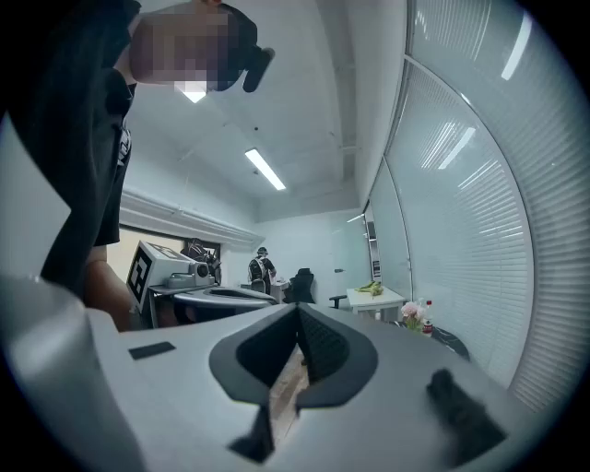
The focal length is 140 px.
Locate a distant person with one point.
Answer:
[260, 269]

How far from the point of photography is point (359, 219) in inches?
132.72

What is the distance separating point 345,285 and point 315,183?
2.94m

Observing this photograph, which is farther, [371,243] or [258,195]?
[258,195]

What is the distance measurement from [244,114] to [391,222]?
8.830ft

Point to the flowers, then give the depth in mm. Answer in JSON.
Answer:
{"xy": [412, 312], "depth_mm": 466}

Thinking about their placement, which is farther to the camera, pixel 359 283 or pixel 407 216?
pixel 359 283

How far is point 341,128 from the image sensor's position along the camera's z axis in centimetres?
204.4

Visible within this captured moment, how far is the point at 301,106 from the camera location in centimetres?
174.0

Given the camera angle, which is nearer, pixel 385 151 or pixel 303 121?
pixel 385 151

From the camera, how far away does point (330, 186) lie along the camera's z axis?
3.85 m

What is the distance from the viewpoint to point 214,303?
0.10 meters

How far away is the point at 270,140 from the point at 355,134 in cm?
169.5

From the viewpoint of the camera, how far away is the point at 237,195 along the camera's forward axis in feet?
11.61

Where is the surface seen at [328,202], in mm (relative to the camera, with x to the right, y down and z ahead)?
(858, -907, 3760)

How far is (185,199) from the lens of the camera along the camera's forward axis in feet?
7.03

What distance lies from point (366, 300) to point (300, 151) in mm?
2978

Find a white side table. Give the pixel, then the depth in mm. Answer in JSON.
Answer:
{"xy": [371, 300], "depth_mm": 1363}

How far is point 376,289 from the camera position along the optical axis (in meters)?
1.60

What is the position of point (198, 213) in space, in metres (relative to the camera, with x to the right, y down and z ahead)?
(-1.728, -0.377, 2.119)
